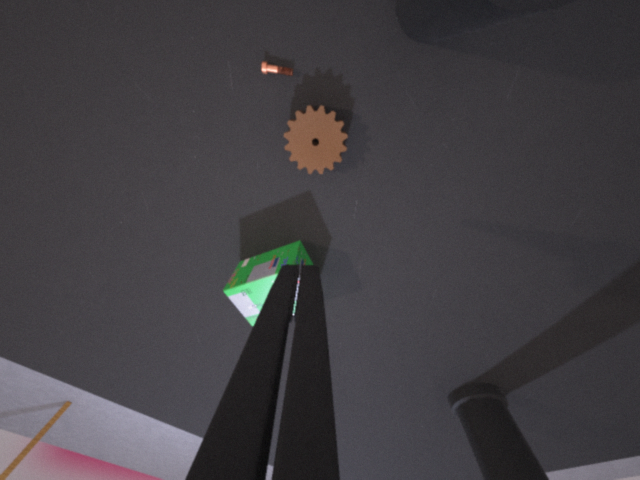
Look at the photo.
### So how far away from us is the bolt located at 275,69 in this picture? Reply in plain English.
That's 6.9 inches.

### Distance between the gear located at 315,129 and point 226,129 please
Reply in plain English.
3.3 inches

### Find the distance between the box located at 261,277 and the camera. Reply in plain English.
I'd say 8.7 inches.

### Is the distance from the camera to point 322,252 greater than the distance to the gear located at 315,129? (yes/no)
yes

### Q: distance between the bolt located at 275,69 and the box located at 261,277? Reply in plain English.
Somewhere around 6.9 inches.

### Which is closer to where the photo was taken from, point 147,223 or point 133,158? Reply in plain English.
Closer: point 133,158

